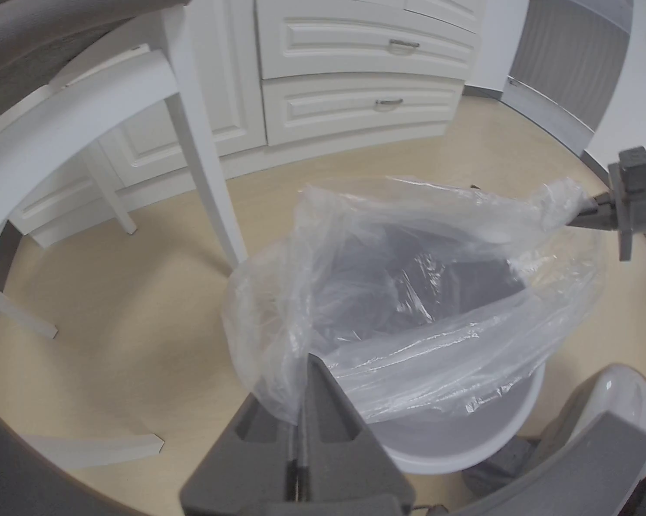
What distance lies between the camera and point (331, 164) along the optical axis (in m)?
0.66

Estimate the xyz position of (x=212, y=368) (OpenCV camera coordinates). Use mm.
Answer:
(-177, 186, 324)

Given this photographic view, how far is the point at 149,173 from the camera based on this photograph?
0.44m

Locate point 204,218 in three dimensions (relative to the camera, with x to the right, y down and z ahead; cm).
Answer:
(-29.2, -9.5, 50.1)

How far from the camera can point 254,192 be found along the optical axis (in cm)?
56.4

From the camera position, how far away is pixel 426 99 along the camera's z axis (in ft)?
2.13

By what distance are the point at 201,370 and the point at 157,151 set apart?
1.618 feet

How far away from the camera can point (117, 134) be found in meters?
0.32

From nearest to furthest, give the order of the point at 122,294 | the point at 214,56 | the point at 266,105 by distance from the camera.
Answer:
the point at 214,56, the point at 122,294, the point at 266,105

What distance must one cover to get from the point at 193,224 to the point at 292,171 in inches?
12.54

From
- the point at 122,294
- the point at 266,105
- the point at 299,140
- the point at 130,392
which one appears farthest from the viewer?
the point at 299,140

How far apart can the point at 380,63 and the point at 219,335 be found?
2.450 ft

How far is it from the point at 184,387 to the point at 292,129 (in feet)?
2.08

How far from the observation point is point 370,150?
722 millimetres

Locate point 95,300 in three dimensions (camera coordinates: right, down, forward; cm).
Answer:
(-49.5, 10.7, 34.5)

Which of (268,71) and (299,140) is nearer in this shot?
(268,71)

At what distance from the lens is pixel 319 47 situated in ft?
1.26

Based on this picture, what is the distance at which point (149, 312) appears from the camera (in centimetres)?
35.6

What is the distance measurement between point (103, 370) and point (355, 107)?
880 millimetres

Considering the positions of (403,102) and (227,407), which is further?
(403,102)

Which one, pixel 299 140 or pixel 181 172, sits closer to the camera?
pixel 181 172

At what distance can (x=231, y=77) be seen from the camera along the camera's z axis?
368mm

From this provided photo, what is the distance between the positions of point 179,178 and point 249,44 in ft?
1.24
